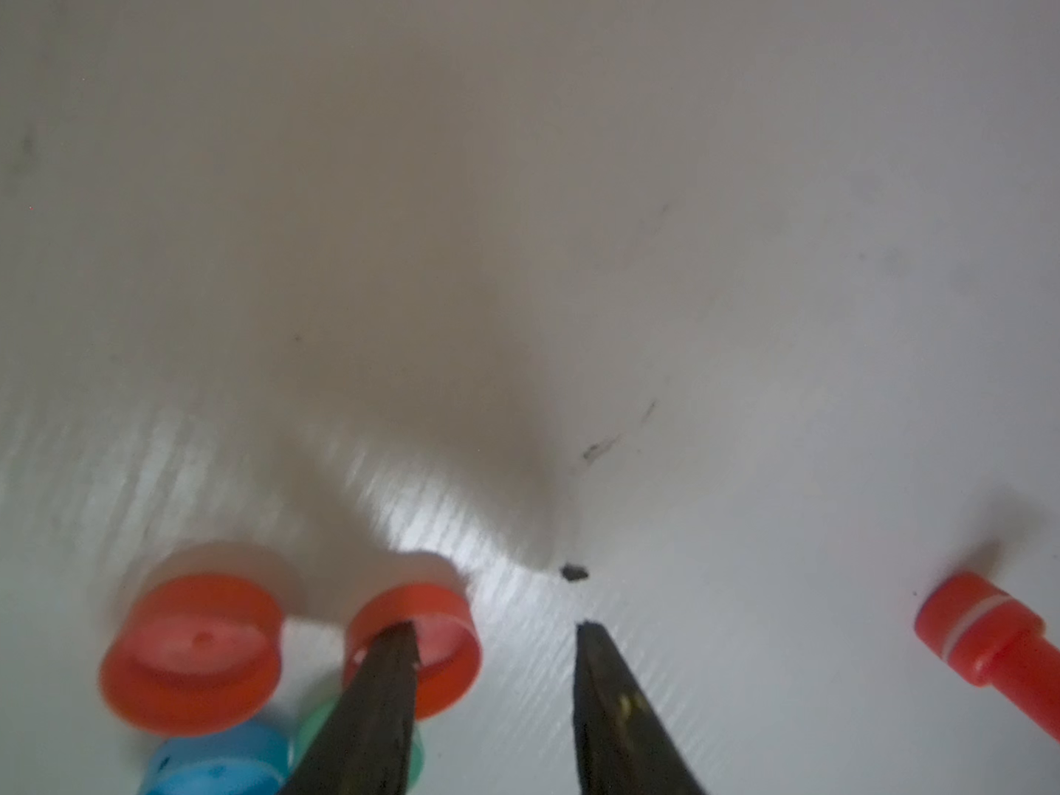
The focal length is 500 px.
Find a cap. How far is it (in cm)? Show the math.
Position in the image: (189, 673)
Edge pixels: (186, 736), (195, 574)
Apparent size = sqrt((195 - 186)^2 + (736 - 574)^2) = 162 px
Actual size ≈ 2.8 cm
Depth = focal length * actual size / apparent size = 500 * 2.8 / 162 = 8.6 cm
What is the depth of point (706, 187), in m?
0.080
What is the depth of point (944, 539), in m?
0.139
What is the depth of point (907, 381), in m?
0.110
